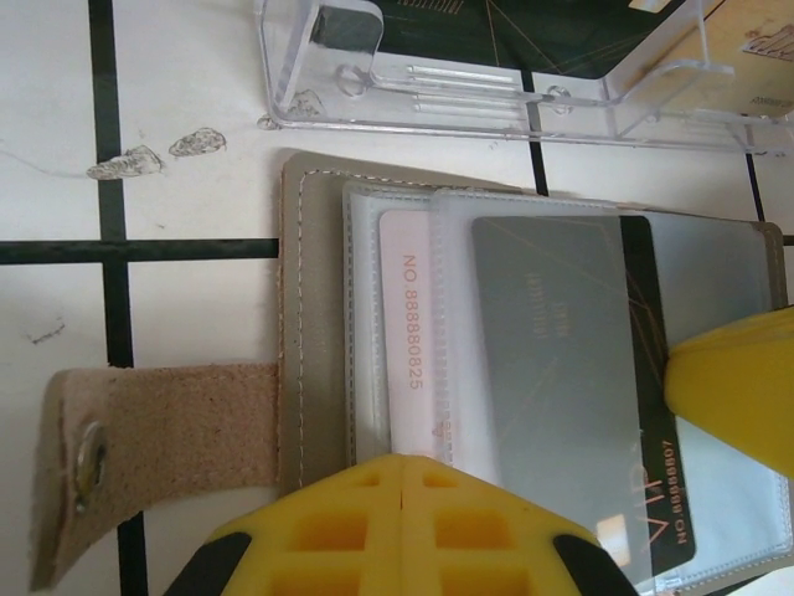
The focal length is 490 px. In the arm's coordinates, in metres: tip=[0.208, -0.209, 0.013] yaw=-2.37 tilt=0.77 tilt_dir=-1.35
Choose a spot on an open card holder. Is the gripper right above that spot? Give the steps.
Open card holder: at (313, 311)
Spot straight below the gripper: (386, 474)
Gap right in the picture ≈ -0.017 m
Gap up in the picture ≈ 0.032 m
Picture right, in the arm's axes = (cos(yaw), sin(yaw)) = (cos(-2.37), sin(-2.37)) = (-0.717, -0.697)
Picture up, in the arm's axes = (-sin(yaw), cos(yaw)) = (0.697, -0.717)
Move = gap right × picture right + gap up × picture up = -0.017 × (-0.717, -0.697) + 0.032 × (0.697, -0.717) = (0.034, -0.011) m
Goal = tip + move = (0.208, -0.209) + (0.034, -0.011) = (0.242, -0.220) m
Distance to move = √(0.034² + (-0.011)²) = 0.036 m
Lined up (within 0.02 m)? 0.036 ≥ 0.02, so no
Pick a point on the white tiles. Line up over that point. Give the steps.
White tiles: at (186, 137)
Spot straight below the gripper: (386, 474)
Gap right in the picture ≈ -0.042 m
Gap up in the picture ≈ 0.064 m
Picture right, in the arm's axes = (cos(yaw), sin(yaw)) = (cos(-2.37), sin(-2.37)) = (-0.717, -0.697)
Picture up, in the arm's axes = (-sin(yaw), cos(yaw)) = (0.697, -0.717)
Move = gap right × picture right + gap up × picture up = -0.042 × (-0.717, -0.697) + 0.064 × (0.697, -0.717) = (0.075, -0.017) m
Goal = tip + move = (0.208, -0.209) + (0.075, -0.017) = (0.283, -0.226) m
Distance to move = √(0.075² + (-0.017)²) = 0.077 m
Already lined up (within 0.02 m)? 0.077 ≥ 0.02, so no
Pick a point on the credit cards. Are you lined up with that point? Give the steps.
Credit cards: at (546, 335)
Spot straight below the gripper: (386, 474)
Gap right in the picture ≈ 0.034 m
Gap up in the picture ≈ 0.029 m
Picture right, in the arm's axes = (cos(yaw), sin(yaw)) = (cos(-2.37), sin(-2.37)) = (-0.717, -0.697)
Picture up, in the arm's axes = (-sin(yaw), cos(yaw)) = (0.697, -0.717)
Move = gap right × picture right + gap up × picture up = 0.034 × (-0.717, -0.697) + 0.029 × (0.697, -0.717) = (-0.004, -0.044) m
Goal = tip + move = (0.208, -0.209) + (-0.004, -0.044) = (0.204, -0.253) m
Distance to move = √((-0.004)² + (-0.044)²) = 0.044 m
Lined up (within 0.02 m)? 0.044 ≥ 0.02, so no
